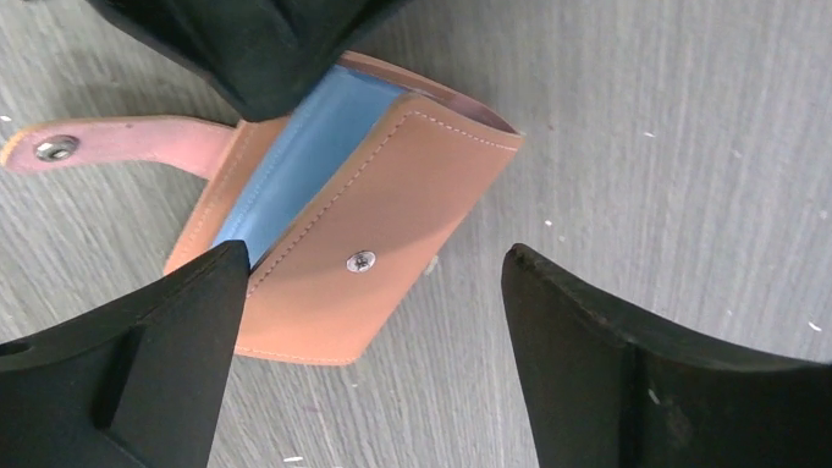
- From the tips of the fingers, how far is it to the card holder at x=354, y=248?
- approx. 0.2in
